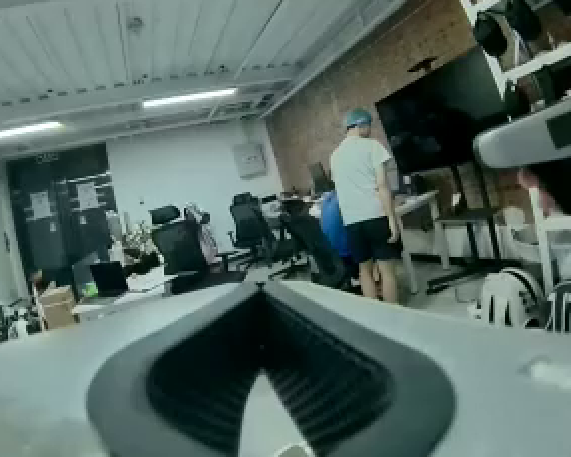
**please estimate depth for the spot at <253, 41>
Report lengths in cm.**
It's about 286.6 centimetres away.

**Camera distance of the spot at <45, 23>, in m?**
Estimated at 1.497 metres.

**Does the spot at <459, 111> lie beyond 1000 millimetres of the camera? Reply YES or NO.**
YES

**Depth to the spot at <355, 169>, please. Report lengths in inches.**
Maybe 77.6 inches.

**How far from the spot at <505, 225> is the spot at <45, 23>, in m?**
About 3.950 metres.

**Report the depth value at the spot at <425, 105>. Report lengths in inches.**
Depth: 79.6 inches.

